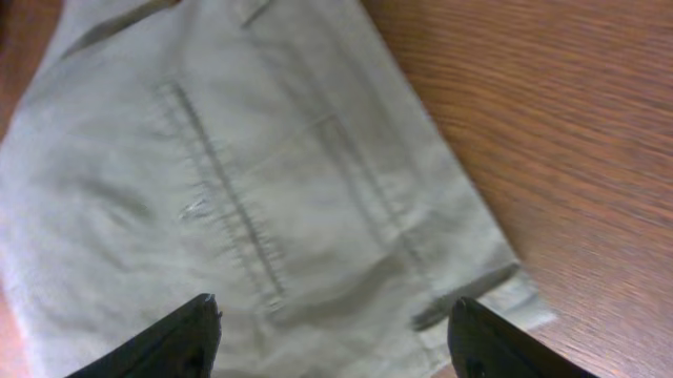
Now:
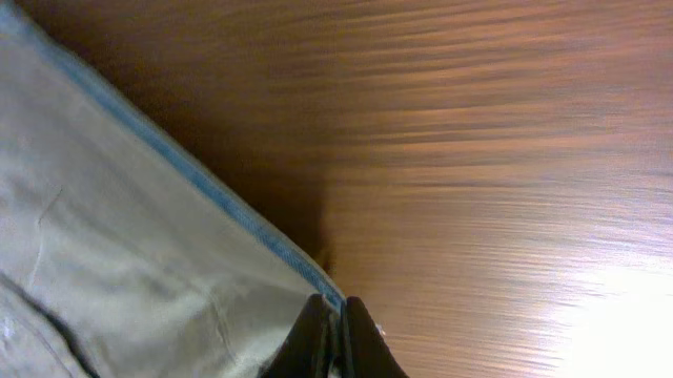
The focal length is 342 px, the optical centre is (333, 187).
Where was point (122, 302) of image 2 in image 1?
[311, 239]
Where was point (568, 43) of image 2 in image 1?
out of view
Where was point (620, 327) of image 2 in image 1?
out of view
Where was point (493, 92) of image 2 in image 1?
out of view
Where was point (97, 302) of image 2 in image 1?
[282, 230]
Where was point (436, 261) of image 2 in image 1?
[645, 305]
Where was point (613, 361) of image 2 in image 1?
out of view
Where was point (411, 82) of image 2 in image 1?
out of view
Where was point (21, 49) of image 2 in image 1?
[359, 17]
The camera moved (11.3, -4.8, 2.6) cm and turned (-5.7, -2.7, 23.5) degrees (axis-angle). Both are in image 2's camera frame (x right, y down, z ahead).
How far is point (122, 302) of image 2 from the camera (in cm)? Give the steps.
Same point in image 1: (311, 239)
Lens distortion: small
Corrected for the turn = (311, 239) rotated by (5.7, 2.7, -23.5) degrees = (342, 207)
Parallax in x = 342 - 122 = 220 px
Pixels from centre = 342 - 333 = 9 px
Depth = (focal length * move right - pixels from centre * move ahead) / parallax = (342 * 11.3 - 9 * 2.6) / 220 = (3864.6 - 23.4) / 220 = 3841.2 / 220 = 17.5 cm
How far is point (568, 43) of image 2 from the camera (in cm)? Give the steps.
Same point in image 1: out of view, so can't triangulate
Depth ~ 9.0 cm
